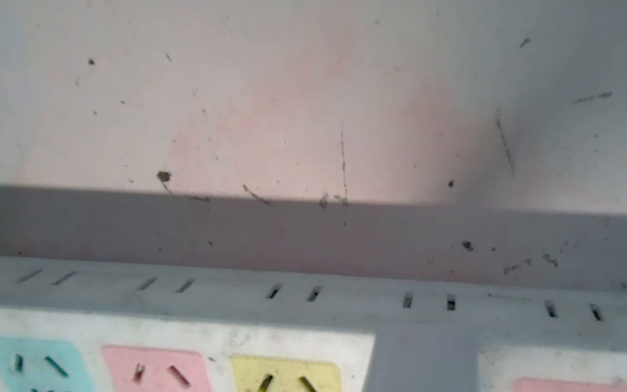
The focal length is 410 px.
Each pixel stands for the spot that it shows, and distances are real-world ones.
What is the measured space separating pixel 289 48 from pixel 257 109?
0.017 m

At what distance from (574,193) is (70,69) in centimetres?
14.1

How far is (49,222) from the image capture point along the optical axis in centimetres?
15.6

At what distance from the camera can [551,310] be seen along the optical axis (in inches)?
4.04

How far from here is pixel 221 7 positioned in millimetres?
118

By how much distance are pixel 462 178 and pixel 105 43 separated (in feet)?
0.329

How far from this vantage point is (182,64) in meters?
0.126

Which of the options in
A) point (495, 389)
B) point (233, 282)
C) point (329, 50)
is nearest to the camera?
point (495, 389)

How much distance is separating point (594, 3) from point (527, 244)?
0.186 feet

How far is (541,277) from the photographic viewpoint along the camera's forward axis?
112mm

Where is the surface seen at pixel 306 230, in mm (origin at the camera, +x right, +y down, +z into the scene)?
(-1, 10, 130)

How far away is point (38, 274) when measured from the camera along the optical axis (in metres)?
0.150

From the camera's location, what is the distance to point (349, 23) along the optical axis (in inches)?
4.31

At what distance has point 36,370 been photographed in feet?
0.438

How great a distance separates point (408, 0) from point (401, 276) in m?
0.069

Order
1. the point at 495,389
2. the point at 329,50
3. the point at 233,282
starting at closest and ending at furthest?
the point at 495,389 → the point at 329,50 → the point at 233,282

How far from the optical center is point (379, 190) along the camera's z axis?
4.69 inches

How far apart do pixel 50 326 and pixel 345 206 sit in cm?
8.6

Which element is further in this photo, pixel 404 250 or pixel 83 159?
pixel 83 159

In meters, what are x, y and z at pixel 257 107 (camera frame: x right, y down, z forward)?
(-0.013, -0.021, 0.123)

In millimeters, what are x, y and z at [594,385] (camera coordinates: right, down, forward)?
(65, 41, 81)

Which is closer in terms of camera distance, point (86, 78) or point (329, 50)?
point (329, 50)

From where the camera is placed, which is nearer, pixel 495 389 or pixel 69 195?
pixel 495 389
